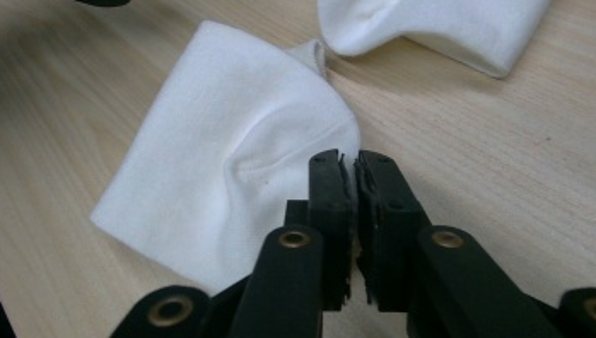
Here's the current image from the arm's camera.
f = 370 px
Does the surface at x=250, y=207 fall at a range of less than 20 cm from the camera? Answer yes or no. Answer: Yes.
Does the surface at x=489, y=215 fall at a range of less than 20 cm from the camera? Answer yes or no. Answer: Yes.
Does the surface at x=342, y=287 fall at a range of less than 20 cm from the camera? Answer yes or no. Answer: Yes.
Does the surface at x=275, y=99 fall at a range of less than 20 cm from the camera? Answer yes or no. Answer: Yes.
Does the surface at x=321, y=255 fall at a range of less than 2.9 cm from the camera? Answer yes or no. Answer: No.
Does the surface at x=139, y=149 fall at a range of less than 24 cm from the camera? Answer yes or no. Answer: Yes.
Is the surface at x=487, y=219 less than 8.3 cm from the camera? Answer yes or no. Answer: No.
